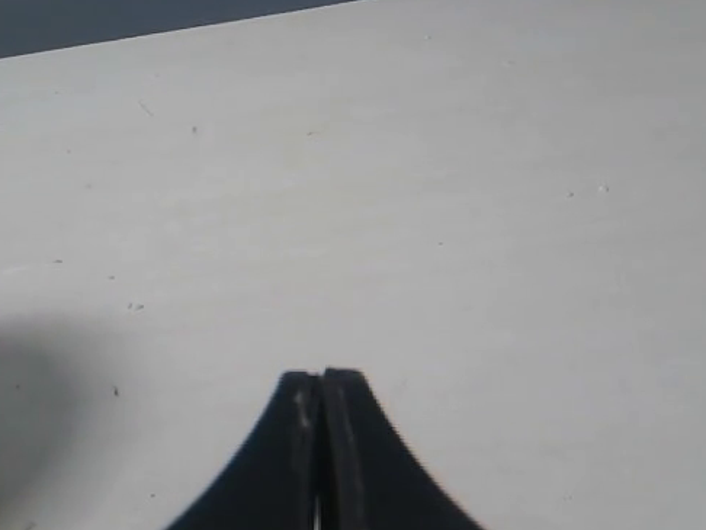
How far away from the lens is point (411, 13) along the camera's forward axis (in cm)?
59.4

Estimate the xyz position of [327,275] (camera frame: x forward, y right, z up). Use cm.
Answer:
(37.1, -1.3, -0.5)

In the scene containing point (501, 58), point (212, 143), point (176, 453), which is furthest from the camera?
point (501, 58)

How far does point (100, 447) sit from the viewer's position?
309 millimetres

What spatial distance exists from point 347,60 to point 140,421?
334mm

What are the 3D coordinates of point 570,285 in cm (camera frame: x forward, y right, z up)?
(34.8, 10.3, -0.9)

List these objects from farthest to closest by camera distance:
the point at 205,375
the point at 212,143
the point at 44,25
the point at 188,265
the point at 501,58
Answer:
the point at 44,25
the point at 501,58
the point at 212,143
the point at 188,265
the point at 205,375

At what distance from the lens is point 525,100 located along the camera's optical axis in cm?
47.3

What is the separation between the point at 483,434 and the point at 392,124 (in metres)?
0.240

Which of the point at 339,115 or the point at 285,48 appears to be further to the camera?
the point at 285,48

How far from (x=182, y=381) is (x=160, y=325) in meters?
0.040

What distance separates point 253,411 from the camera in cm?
31.4

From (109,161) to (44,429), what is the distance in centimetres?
21.4

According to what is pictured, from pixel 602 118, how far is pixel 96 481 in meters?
0.349

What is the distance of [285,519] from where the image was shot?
75mm

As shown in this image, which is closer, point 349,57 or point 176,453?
point 176,453

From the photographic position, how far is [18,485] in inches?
11.82

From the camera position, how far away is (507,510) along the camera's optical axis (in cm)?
27.1

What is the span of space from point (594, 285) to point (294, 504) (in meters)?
0.294

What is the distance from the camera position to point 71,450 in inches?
12.18

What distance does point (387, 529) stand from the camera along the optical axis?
0.241 feet

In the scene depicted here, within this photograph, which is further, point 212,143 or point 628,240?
point 212,143

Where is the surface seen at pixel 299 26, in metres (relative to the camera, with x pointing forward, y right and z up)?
(0.600, -0.045, 0.203)
